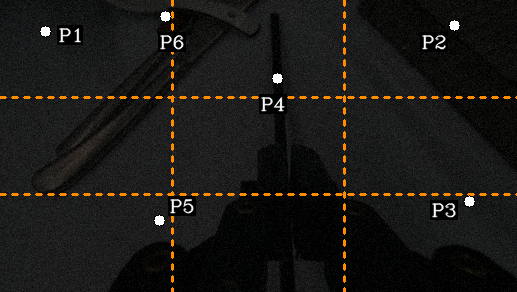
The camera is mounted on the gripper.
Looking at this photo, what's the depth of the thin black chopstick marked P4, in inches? About 6.3 in.
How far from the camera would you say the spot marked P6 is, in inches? The camera is 7.8 in from the spot marked P6.
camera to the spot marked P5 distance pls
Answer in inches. The spot marked P5 sits about 5.3 in away.
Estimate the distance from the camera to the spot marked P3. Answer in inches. 5.0 in from the camera.
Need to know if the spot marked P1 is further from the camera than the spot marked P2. Yes.
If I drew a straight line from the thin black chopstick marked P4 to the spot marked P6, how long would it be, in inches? approx 4.1 in
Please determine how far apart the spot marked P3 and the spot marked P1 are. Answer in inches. Looks like 12.1 in.
